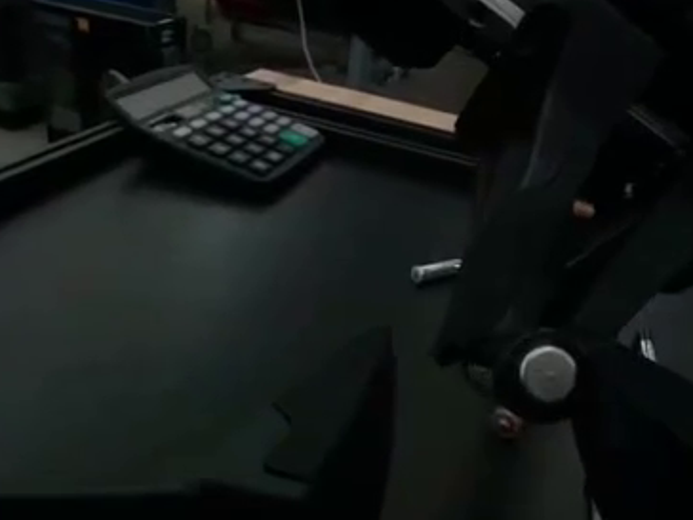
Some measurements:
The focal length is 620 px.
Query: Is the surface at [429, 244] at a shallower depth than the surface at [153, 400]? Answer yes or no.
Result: No.
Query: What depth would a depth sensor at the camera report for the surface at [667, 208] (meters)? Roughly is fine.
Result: 0.12 meters.
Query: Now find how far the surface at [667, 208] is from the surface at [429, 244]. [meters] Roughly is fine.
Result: 0.31 meters.
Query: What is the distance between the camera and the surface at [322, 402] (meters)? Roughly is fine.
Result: 0.08 meters.
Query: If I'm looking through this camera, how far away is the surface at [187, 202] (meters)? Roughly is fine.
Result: 0.45 meters.
